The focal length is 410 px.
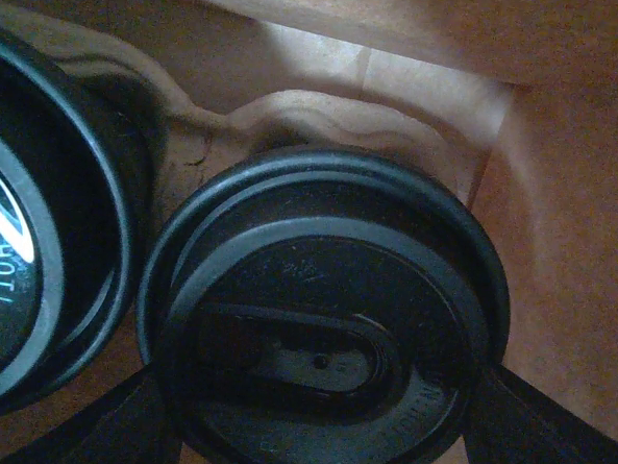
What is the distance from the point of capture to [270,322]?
0.276 ft

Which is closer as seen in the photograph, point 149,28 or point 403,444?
point 403,444

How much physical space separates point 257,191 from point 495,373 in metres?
0.062

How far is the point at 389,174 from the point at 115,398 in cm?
6.9

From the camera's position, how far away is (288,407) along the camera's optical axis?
89 mm

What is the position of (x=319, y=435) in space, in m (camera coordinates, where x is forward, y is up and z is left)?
(0.089, -0.045, -0.002)

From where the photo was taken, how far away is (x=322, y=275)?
0.262 feet

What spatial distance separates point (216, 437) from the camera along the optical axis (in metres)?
0.071

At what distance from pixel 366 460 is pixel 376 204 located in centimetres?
5.7

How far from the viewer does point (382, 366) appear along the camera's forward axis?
0.088m

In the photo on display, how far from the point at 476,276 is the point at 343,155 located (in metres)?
0.041

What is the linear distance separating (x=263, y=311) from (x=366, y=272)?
0.022 m

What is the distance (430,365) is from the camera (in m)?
0.086

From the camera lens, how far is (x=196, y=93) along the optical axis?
18.4 centimetres

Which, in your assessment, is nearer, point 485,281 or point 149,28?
point 485,281

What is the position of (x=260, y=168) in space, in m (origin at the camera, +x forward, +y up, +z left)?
(0.086, 0.013, 0.010)

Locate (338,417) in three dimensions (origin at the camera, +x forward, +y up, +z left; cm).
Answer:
(8.8, -4.0, -0.6)

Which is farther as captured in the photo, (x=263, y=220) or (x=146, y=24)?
(x=146, y=24)

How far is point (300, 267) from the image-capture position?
0.079m

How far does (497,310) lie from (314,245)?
4.7 centimetres

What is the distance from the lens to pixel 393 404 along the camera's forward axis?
0.087 metres
